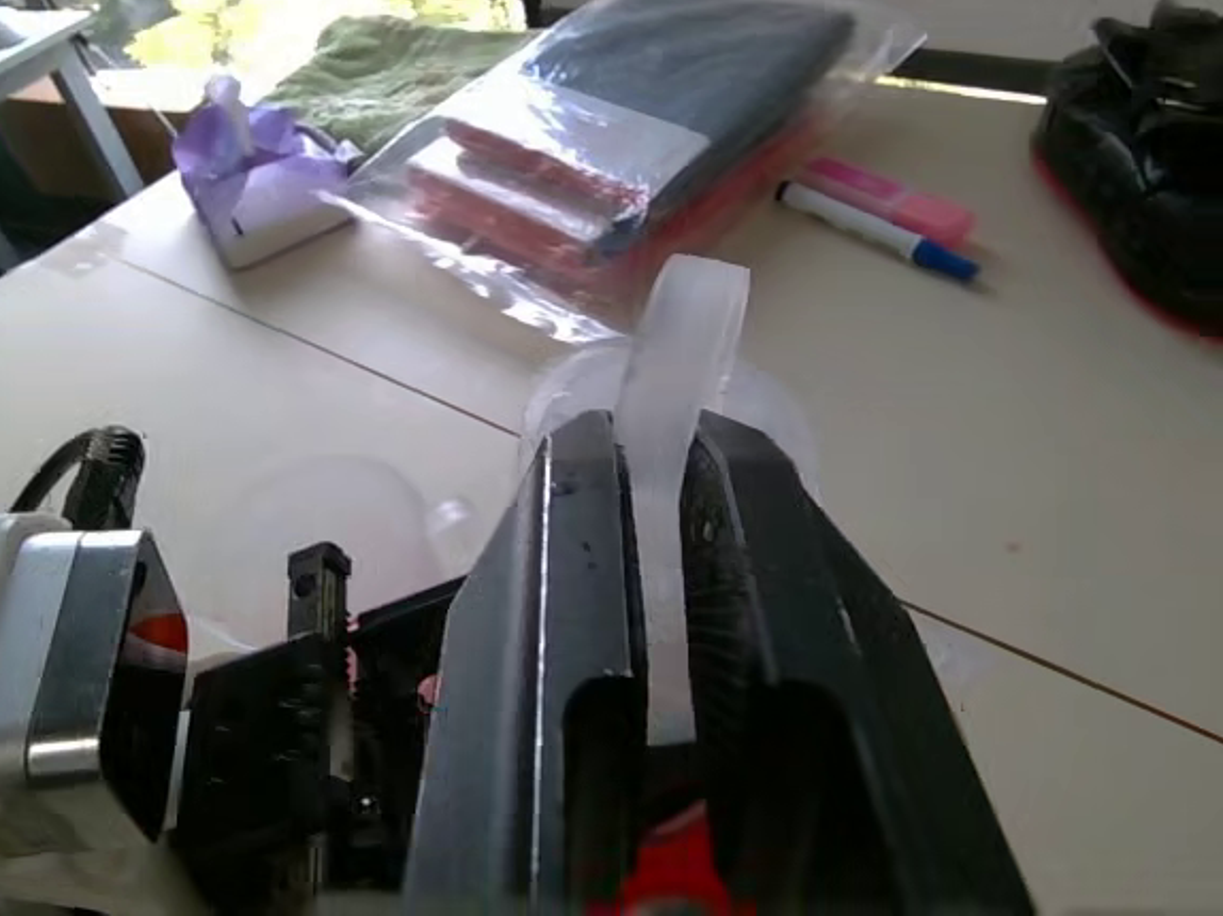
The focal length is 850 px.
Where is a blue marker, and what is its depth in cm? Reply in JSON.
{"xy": [872, 229], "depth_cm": 45.0}
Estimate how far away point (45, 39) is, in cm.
117.2
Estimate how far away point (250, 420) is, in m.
0.442
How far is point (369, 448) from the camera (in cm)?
41.0
